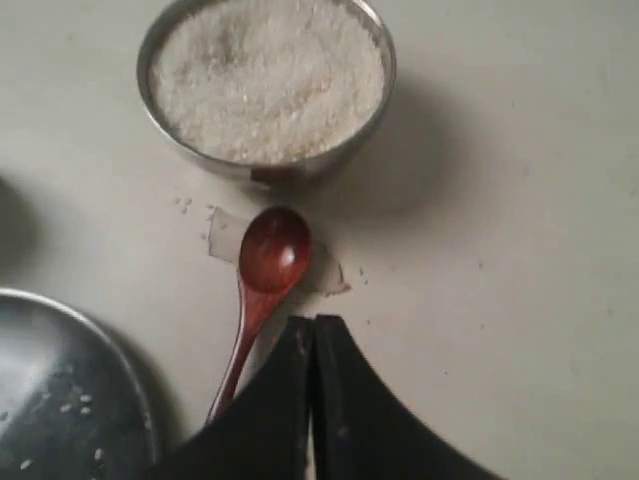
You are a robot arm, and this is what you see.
Would a 5.8 cm advance of the TCP along its approach vector fall short of the bowl at <298, 170>? Write 1 for yes and 0 for no.
1
Compute the x-y correction (end-effector frame, no approach) needed to point the gripper at the bowl at <298, 170>. Answer in centimetres. Digits only. Count right and up as positive.
(-0.8, 1.0)
can u tell if the spoon at <274, 264> is left or right of gripper
left
